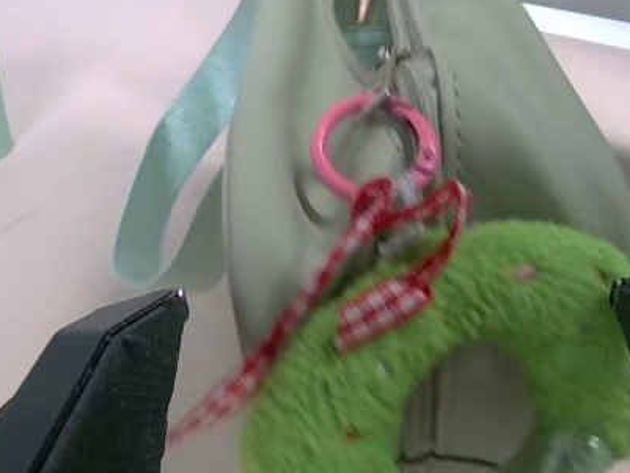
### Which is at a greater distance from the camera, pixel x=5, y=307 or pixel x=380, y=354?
pixel x=5, y=307

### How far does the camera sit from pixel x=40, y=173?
around 38.2 centimeters

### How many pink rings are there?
There is one pink ring.

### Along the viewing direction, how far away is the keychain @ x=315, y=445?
around 10.1 centimeters

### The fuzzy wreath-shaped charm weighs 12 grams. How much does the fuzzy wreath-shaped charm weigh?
The fuzzy wreath-shaped charm weighs 12 grams.

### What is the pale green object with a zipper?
a bag or pouch

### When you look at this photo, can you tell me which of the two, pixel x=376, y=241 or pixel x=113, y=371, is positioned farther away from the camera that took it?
pixel x=376, y=241

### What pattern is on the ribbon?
red and white checks

